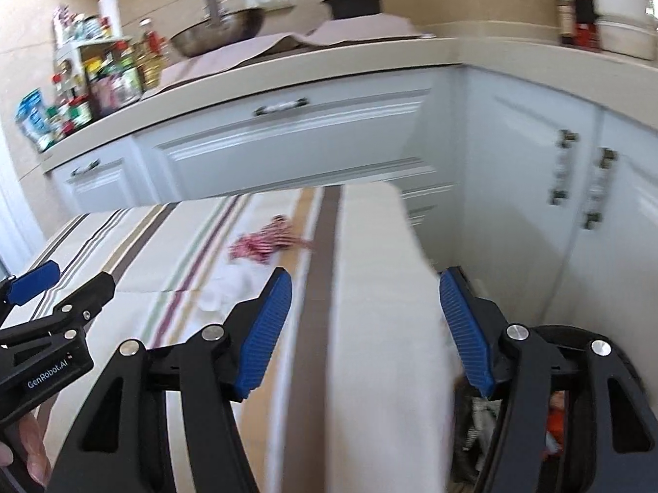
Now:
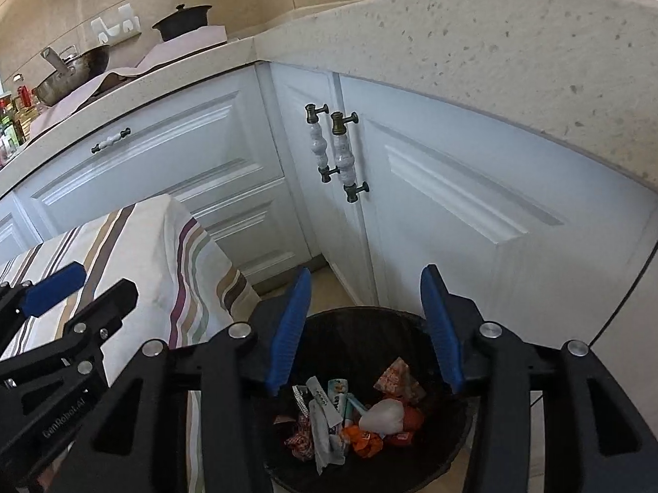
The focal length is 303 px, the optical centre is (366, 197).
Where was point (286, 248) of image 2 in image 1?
[429, 254]
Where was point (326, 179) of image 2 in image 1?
[553, 202]
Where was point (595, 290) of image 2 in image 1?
out of view
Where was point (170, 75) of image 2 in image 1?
[362, 55]
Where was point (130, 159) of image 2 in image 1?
[299, 131]
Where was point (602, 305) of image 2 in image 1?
out of view
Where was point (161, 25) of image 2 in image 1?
[332, 2]
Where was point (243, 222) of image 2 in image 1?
hidden
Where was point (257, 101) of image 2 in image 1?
[447, 103]
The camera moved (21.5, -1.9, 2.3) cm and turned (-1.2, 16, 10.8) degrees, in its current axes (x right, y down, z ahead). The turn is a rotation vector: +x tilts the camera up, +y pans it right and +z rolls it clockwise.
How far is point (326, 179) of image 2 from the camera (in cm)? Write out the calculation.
Match in image 1: (553, 202)
Lens distortion: too large to triangulate
Depth by eye ≈ 43.4 cm
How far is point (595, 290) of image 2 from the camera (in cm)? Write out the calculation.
Match in image 1: out of view, so can't triangulate
Depth by eye ≈ 13.0 cm
